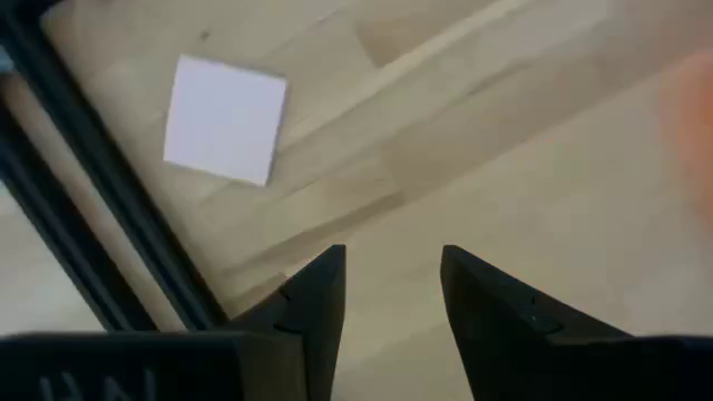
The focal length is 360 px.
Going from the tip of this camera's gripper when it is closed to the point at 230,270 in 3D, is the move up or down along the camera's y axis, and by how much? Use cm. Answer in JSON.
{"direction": "down", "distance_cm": 3.2}

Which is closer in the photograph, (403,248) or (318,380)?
(318,380)

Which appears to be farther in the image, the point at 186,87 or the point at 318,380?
the point at 186,87

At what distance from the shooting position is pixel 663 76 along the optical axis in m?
0.250

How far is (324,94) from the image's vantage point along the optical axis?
0.257m

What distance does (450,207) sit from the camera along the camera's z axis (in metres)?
0.266

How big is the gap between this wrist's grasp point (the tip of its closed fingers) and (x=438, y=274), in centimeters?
17.4

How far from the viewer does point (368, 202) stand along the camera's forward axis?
10.49 inches

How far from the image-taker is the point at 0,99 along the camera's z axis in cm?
25.9

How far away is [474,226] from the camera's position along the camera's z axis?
0.876 feet

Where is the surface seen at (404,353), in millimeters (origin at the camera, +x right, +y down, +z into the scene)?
(35, 117, 282)

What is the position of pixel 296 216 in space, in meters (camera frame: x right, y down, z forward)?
(-0.047, 0.009, 0.269)

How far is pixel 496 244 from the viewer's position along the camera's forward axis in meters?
0.268

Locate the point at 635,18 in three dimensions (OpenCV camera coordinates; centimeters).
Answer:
(18.9, -12.8, 24.5)

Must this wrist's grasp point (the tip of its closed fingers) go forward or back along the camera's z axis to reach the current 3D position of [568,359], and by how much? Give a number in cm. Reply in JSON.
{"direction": "back", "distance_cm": 5.9}

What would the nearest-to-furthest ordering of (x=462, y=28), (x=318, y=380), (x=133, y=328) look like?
1. (x=318, y=380)
2. (x=462, y=28)
3. (x=133, y=328)

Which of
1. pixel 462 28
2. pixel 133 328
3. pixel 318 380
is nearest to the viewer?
pixel 318 380

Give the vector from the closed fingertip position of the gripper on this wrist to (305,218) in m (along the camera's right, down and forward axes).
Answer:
(-0.050, -0.008, 0.160)

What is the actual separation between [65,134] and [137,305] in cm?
13.5

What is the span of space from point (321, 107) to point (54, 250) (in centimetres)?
22.3

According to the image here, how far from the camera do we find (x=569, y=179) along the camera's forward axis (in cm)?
26.1

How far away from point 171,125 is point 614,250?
1.114 feet

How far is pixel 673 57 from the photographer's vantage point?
0.813 feet

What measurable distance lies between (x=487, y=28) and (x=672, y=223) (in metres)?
0.197

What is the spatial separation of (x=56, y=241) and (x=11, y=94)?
111 mm

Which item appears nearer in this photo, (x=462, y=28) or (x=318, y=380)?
(x=318, y=380)

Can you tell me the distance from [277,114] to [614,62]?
23.9 centimetres
